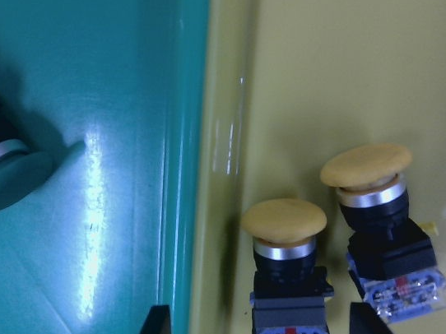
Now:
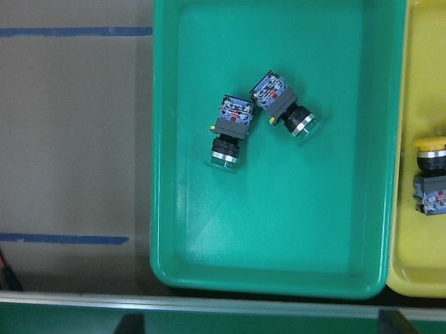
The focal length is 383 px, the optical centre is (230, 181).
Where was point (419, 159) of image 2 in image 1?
[255, 254]
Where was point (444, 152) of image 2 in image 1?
[305, 249]
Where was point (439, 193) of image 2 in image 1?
[288, 332]
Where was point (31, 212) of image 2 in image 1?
out of view
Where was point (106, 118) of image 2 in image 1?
out of view
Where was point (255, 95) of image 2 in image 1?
out of view
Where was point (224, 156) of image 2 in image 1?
out of view
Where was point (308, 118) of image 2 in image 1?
out of view
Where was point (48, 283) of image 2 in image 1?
out of view
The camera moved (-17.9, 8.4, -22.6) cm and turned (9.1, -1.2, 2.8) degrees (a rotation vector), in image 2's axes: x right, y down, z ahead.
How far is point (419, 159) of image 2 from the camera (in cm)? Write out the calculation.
In image 1: (255, 254)
Lens distortion: small
With the camera's turn undone = (255, 254) rotated by (-9.1, 1.2, -2.8) degrees = (270, 318)
Disparity in y = 318 - 159 = 159 px
Pixels from centre = 318 - 181 = 137 px
Depth = (focal length × move down - pixels from centre × move ahead) / disparity = (383 × 8.4 - 137 × (-22.6)) / 159 = (3217.2 - (-3096.2)) / 159 = 6313.4 / 159 = 39.7 cm
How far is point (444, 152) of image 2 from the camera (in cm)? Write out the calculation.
In image 1: (305, 249)
Lens distortion: small
With the camera's turn undone = (305, 249) rotated by (-9.1, 1.2, -2.8) degrees = (322, 310)
Disparity in y = 310 - 152 = 158 px
Pixels from centre = 310 - 181 = 129 px
Depth = (focal length × move down - pixels from centre × move ahead) / disparity = (383 × 8.4 - 129 × (-22.6)) / 158 = (3217.2 - (-2915.4)) / 158 = 6132.6 / 158 = 38.8 cm
